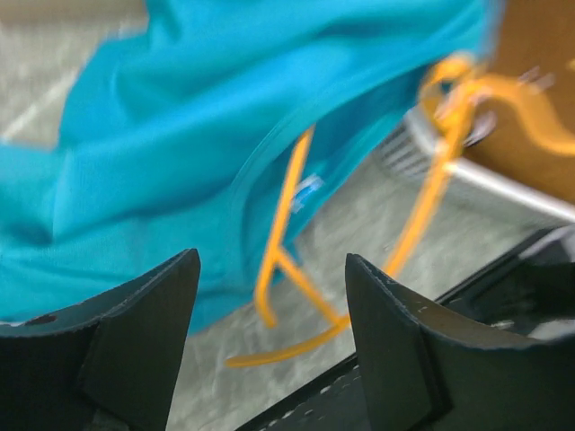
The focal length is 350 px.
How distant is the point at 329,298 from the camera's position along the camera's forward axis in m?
0.327

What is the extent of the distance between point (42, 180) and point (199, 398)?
0.191 meters

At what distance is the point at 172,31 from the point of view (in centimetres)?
27.7

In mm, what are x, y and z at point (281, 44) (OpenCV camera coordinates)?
(-3, -98, 198)

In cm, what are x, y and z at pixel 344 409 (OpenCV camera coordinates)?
(5.1, 16.8, 30.6)

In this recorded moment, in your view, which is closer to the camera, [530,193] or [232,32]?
[232,32]

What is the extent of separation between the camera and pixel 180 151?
214 millimetres

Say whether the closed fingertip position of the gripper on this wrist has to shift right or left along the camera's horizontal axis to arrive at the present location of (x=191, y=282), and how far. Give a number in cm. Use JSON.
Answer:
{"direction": "left", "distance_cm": 3.1}

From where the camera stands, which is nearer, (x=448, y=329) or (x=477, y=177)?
(x=448, y=329)

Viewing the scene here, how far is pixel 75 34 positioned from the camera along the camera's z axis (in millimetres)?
295

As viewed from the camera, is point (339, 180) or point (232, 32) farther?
point (339, 180)

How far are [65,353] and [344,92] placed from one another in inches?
6.84

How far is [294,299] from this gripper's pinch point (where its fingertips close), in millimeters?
174

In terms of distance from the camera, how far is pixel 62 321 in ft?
0.236

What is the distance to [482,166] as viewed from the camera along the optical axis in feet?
1.144

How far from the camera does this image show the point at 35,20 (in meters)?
0.277

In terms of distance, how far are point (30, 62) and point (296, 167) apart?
0.241m

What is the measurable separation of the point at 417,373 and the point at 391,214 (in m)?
0.323

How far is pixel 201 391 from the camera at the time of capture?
26.8 centimetres

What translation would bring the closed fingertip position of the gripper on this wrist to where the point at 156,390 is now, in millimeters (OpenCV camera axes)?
(-32, 33, -46)

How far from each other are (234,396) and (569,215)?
14.71 inches

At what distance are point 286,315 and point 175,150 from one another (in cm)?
17.2

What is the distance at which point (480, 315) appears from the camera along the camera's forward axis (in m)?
0.384

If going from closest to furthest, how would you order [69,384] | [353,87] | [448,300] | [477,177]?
1. [69,384]
2. [353,87]
3. [477,177]
4. [448,300]

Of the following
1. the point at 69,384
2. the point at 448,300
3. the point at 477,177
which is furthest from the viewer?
the point at 448,300

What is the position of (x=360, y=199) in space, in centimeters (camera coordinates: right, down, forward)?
(7.8, -1.9, 36.8)

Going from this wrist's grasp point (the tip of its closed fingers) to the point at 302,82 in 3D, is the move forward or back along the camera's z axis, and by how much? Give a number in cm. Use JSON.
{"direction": "forward", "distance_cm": 4.5}
